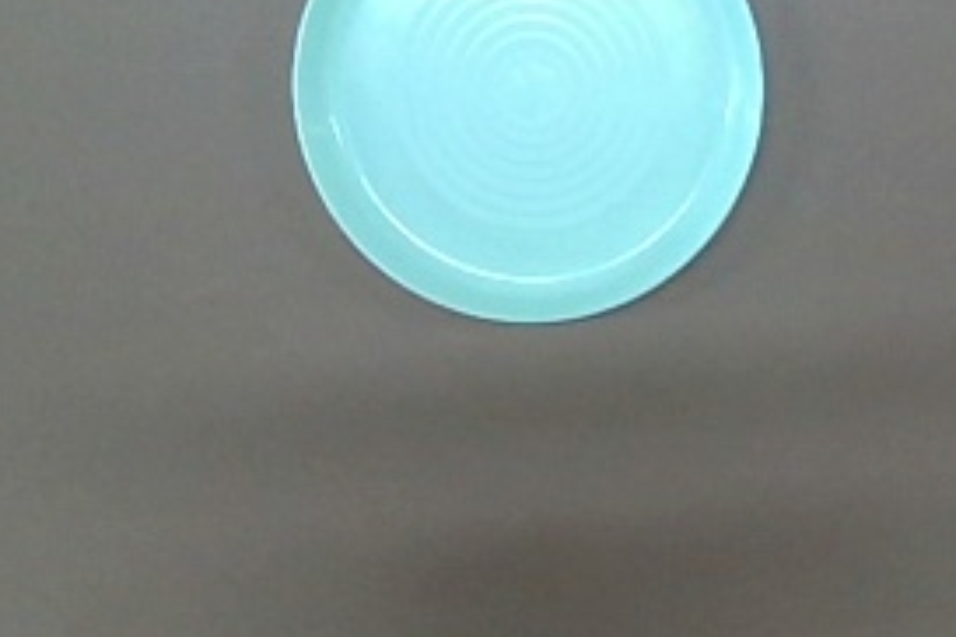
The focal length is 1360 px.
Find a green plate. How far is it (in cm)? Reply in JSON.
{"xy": [530, 89], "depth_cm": 54.1}
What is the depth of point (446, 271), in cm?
54.7
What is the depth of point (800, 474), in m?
0.57
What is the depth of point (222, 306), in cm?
55.5
